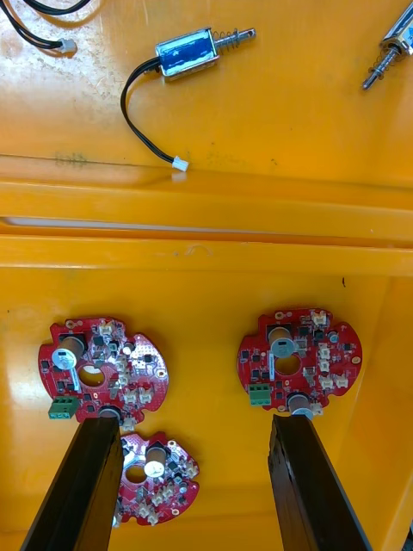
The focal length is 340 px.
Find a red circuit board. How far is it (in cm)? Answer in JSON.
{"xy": [340, 353], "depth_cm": 24.4}
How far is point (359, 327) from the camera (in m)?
0.256
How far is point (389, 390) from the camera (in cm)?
24.6
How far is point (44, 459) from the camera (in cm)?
27.2
